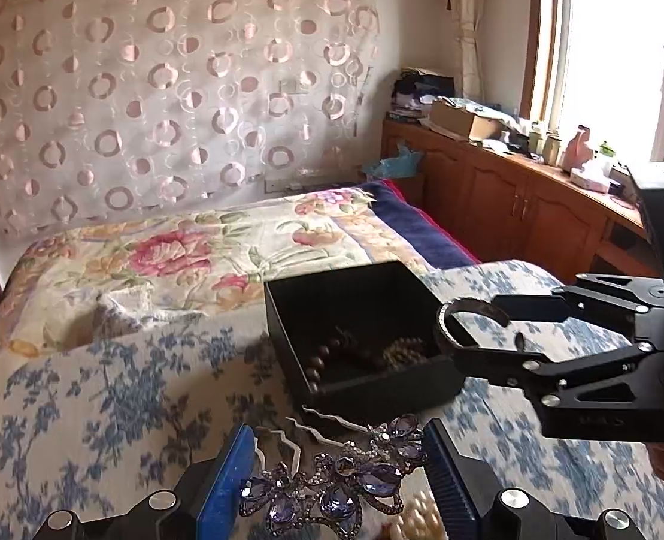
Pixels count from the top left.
Depth-wise, pixel x=466, y=54 exceeds the pink-floral quilt at pixel x=196, y=252 by 714 millimeters.
From the black box at pixel x=340, y=299 to the blue-floral bedspread at pixel x=112, y=407 it is 221 millimeters.
Measured point to point, pixel x=357, y=154 and pixel x=466, y=54 are 944 millimeters apart.
